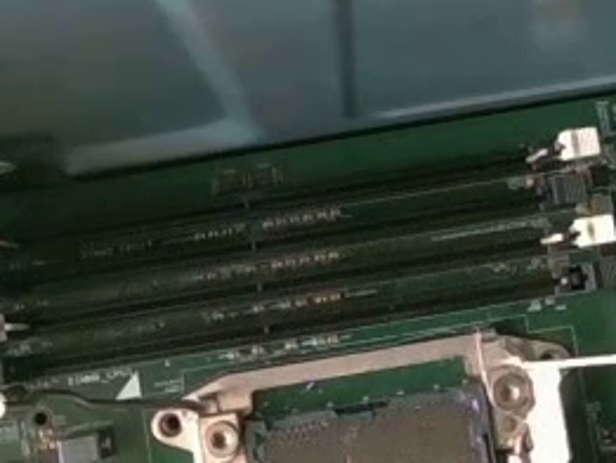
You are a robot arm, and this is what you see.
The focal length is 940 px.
From the camera, how far is point (8, 114)?
a) 18.7 centimetres
b) 10.0 centimetres
c) 35.0 centimetres
d) 65.6 centimetres
Answer:
a)
distance from camera to point (569, 116)?
a) 23.0 centimetres
b) 37.1 centimetres
c) 59.7 centimetres
Answer:
a)
Is point (43, 24) more remote from the camera than point (71, 242)?
a) No
b) Yes
Answer:
a)
